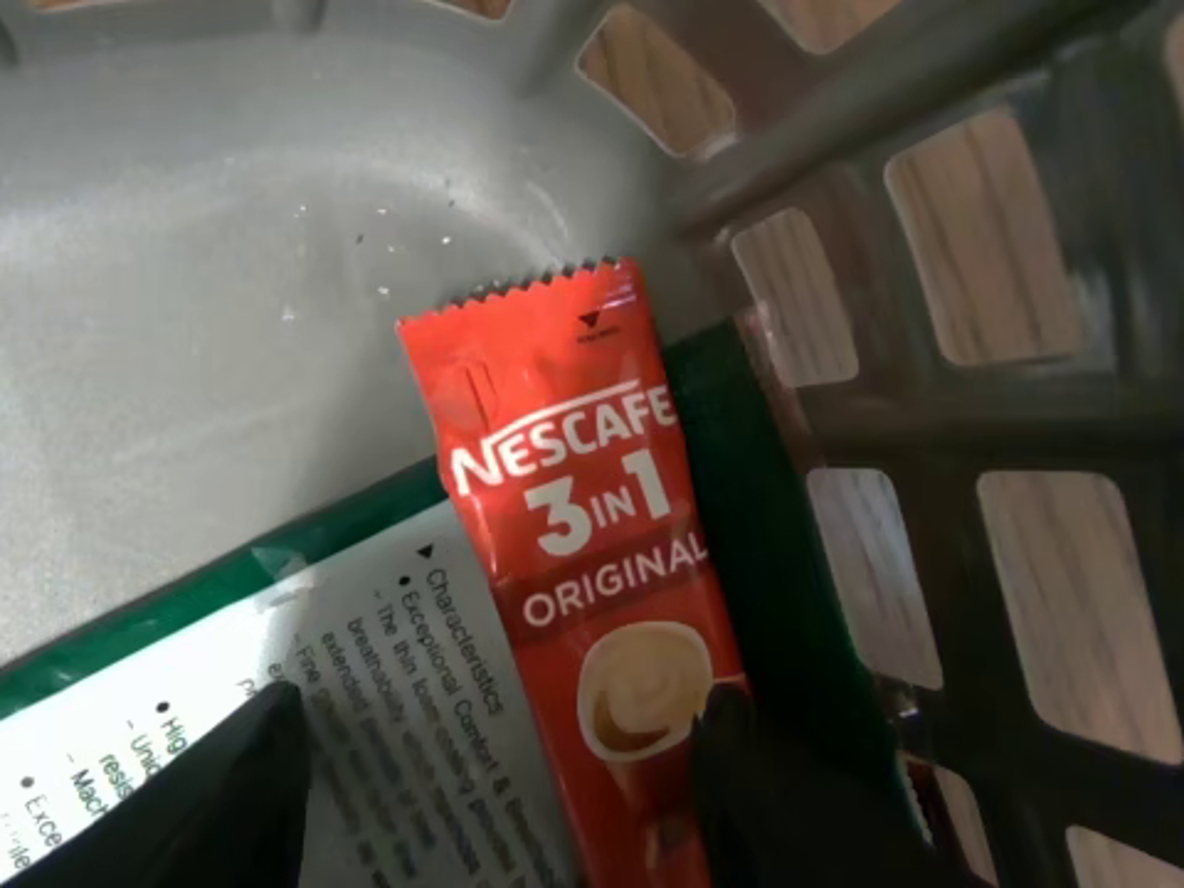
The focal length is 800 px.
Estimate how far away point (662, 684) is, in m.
0.097
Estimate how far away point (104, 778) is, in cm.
8.8
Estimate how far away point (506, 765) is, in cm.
9.9
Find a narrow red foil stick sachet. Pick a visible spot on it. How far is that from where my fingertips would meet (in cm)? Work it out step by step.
Where the fingertips would meet: pixel (486, 728), depth ≈ 9.5 cm
Narrow red foil stick sachet: pixel (534, 358), depth ≈ 9.5 cm
Forward = object depth - fingertip depth = 9.5 - 9.5 = 0.0 cm
Right of the fingertips ≈ 0.6 cm
Down from the fingertips ≈ -4.4 cm
Distance = √(forward² + right² + down²) = √(0.0² + 0.6² + (-4.4)²) = 4.4 cm
